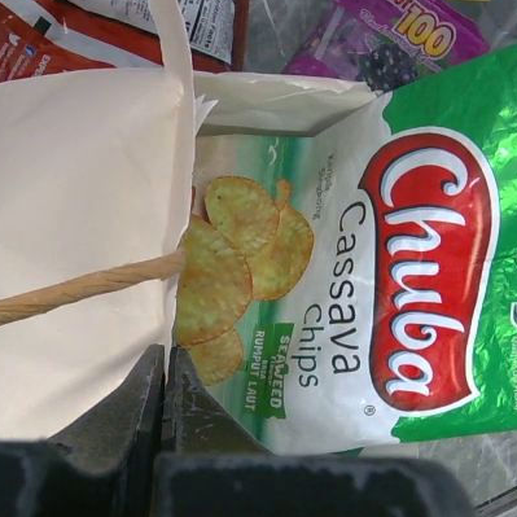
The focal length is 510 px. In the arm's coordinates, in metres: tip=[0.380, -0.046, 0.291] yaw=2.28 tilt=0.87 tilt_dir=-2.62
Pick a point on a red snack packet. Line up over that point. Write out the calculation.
Red snack packet: at (8, 30)
Where the gripper would land: (125, 312)
Gap right in the picture: about -0.087 m
Gap up in the picture: about 0.206 m
Picture right, in the arm's axes = (cos(yaw), sin(yaw)) = (cos(2.28), sin(2.28)) = (-0.651, 0.759)
Picture up, in the arm's axes = (-sin(yaw), cos(yaw)) = (-0.759, -0.651)
Move = gap right * picture right + gap up * picture up = -0.087 * (-0.651, 0.759) + 0.206 * (-0.759, -0.651) = (-0.100, -0.200) m
Goal = tip + move = (0.380, -0.046) + (-0.100, -0.200) = (0.280, -0.246) m
Distance to move = sqrt((-0.100)^2 + (-0.200)^2) = 0.224 m
Lined up before the move (within 0.02 m)? 0.224 >= 0.02, so no
